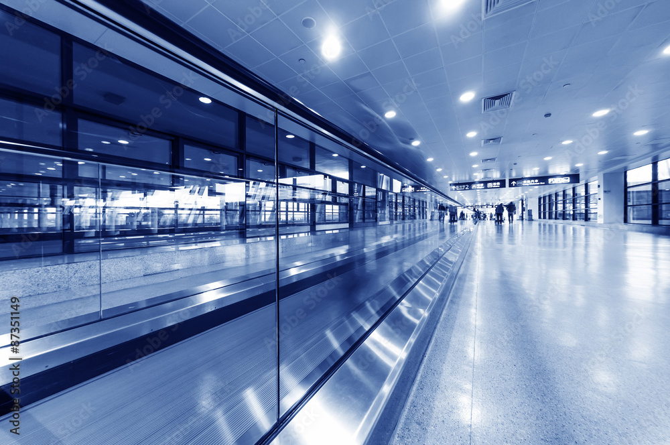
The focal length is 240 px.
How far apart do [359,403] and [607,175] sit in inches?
922

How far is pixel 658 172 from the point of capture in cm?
1266

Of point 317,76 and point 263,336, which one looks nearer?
point 263,336

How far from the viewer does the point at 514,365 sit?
58.0 inches

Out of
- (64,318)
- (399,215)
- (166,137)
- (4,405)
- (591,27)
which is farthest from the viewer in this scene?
(399,215)

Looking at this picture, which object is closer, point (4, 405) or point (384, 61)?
point (4, 405)

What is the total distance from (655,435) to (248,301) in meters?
3.09

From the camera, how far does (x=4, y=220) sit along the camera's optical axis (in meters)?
3.99

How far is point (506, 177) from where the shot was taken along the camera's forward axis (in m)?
17.8

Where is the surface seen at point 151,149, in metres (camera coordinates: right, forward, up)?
(-8.53, 11.06, 3.38)

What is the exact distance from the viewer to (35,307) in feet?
8.13

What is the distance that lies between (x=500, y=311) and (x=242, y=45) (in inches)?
217

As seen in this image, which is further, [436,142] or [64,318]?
[436,142]

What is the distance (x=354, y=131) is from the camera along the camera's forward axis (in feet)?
27.1

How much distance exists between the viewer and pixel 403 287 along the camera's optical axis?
297 centimetres

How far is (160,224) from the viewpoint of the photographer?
5.81 m

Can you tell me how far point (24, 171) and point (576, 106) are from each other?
12.5 m

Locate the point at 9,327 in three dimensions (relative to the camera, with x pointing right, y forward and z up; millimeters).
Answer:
(-2771, 2025, -893)

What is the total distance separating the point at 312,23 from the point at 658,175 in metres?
19.5

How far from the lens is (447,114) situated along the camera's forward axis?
691cm

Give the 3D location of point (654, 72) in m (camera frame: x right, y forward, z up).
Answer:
(6.76, 5.04, 3.17)

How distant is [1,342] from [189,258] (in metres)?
2.57

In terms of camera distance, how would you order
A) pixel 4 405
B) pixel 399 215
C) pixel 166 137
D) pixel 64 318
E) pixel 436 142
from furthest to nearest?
pixel 399 215 → pixel 436 142 → pixel 166 137 → pixel 64 318 → pixel 4 405
